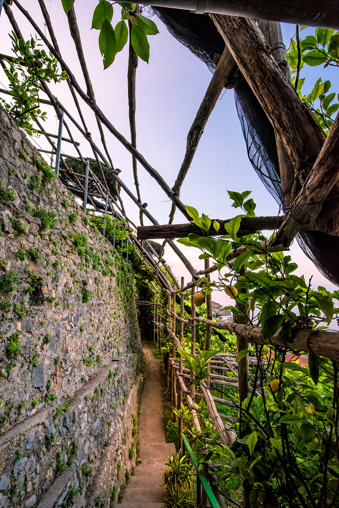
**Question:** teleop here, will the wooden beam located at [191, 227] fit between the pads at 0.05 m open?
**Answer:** No.

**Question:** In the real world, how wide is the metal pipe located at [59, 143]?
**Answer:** The metal pipe located at [59, 143]: about 0.04 m.

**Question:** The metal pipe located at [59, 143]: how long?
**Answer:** 0.98 m or so.

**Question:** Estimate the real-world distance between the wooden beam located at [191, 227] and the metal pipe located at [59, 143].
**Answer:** It's about 2.96 m.

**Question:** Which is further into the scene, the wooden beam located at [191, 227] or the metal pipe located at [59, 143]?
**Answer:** I think the metal pipe.

